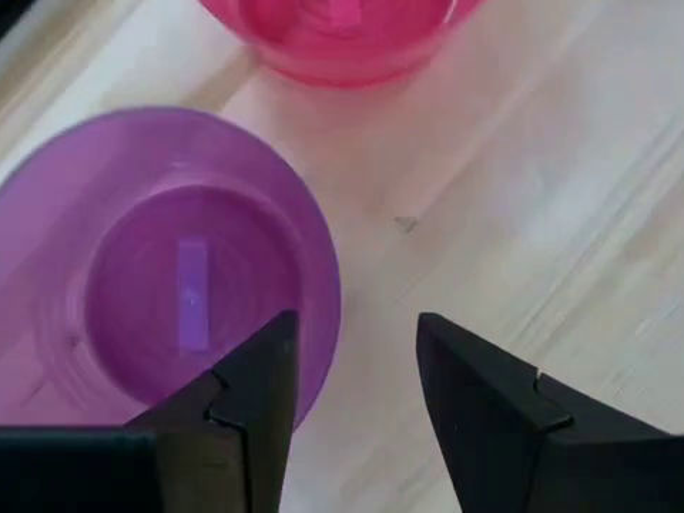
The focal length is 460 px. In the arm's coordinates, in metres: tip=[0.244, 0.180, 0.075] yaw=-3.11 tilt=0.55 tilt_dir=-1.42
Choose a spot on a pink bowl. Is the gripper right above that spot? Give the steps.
Pink bowl: pixel (331, 30)
Going straight down, the gripper lands at: (361, 346)
Error right in the image: about -0.009 m
Error up in the image: about 0.127 m
Image right, in the arm's axes = (cos(yaw), sin(yaw)) = (cos(-3.11), sin(-3.11)) = (-1.000, -0.032)
Image up, in the arm's axes = (-sin(yaw), cos(yaw)) = (0.032, -1.000)
Move = error right * image right + error up * image up = -0.009 * (-1.000, -0.032) + 0.127 * (0.032, -1.000) = (0.013, -0.127) m
Target = tip + move = (0.244, 0.180) + (0.013, -0.127) = (0.257, 0.053) m
Length of the move = sqrt(0.013^2 + (-0.127)^2) = 0.128 m
Lined up (within 0.02 m)? 0.128 >= 0.02, so no
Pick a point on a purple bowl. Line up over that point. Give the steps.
Purple bowl: pixel (147, 278)
Going straight down, the gripper lands at: (361, 346)
Error right in the image: about -0.082 m
Error up in the image: about 0.027 m
Image right, in the arm's axes = (cos(yaw), sin(yaw)) = (cos(-3.11), sin(-3.11)) = (-1.000, -0.032)
Image up, in the arm's axes = (-sin(yaw), cos(yaw)) = (0.032, -1.000)
Move = error right * image right + error up * image up = -0.082 * (-1.000, -0.032) + 0.027 * (0.032, -1.000) = (0.083, -0.024) m
Target = tip + move = (0.244, 0.180) + (0.083, -0.024) = (0.327, 0.156) m
Length of the move = sqrt(0.083^2 + (-0.024)^2) = 0.086 m
Lined up to begin with (within 0.02 m)? 0.086 >= 0.02, so no
